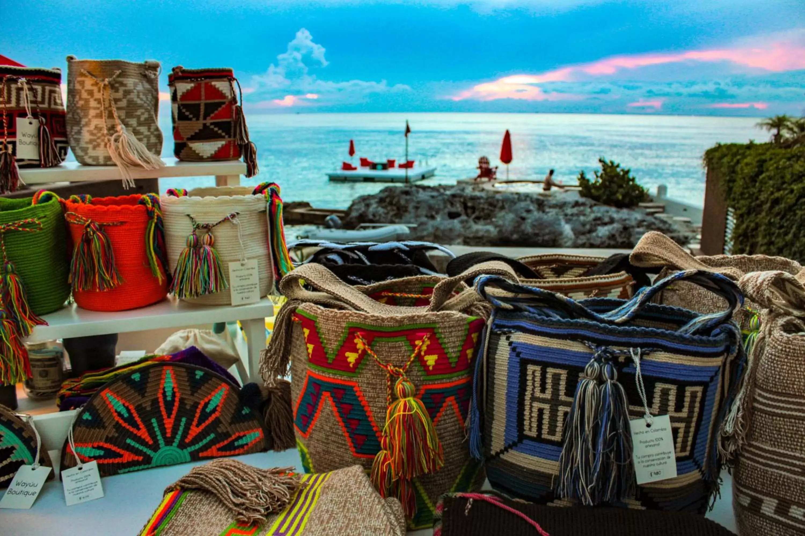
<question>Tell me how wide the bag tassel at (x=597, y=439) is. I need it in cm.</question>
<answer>Roughly 7.5 cm.</answer>
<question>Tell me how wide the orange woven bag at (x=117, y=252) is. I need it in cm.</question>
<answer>Roughly 17.5 cm.</answer>
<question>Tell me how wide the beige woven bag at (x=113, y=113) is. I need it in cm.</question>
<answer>Roughly 16.3 cm.</answer>
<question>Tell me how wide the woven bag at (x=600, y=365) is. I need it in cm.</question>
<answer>Roughly 31.0 cm.</answer>
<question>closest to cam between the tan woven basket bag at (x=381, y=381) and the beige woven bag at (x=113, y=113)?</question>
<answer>The tan woven basket bag.</answer>
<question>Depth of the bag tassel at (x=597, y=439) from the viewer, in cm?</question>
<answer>Roughly 88.8 cm.</answer>
